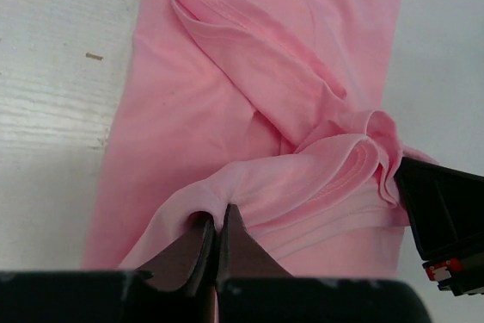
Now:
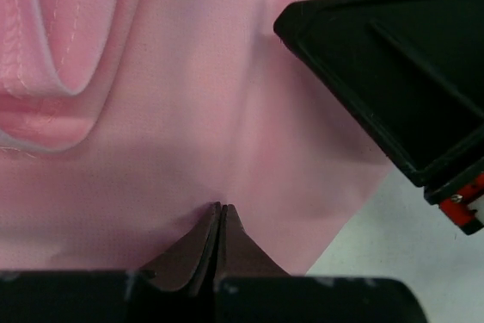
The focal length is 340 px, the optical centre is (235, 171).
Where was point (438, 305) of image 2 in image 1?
hidden
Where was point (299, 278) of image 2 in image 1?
on the gripper
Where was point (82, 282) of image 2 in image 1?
on the gripper
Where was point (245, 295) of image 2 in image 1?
on the gripper
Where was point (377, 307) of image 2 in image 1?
on the gripper
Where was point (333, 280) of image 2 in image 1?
on the gripper
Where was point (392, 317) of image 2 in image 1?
on the gripper
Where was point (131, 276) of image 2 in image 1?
on the gripper
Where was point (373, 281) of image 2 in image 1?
on the gripper
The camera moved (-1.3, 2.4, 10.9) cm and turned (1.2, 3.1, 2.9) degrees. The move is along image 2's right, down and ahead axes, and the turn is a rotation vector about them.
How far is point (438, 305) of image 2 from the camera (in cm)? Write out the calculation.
In image 1: hidden, so can't triangulate
Estimated depth ≈ 24.2 cm
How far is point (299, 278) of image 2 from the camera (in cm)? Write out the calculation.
In image 1: it moves with the camera, so can't triangulate
Estimated depth ≈ 3.3 cm
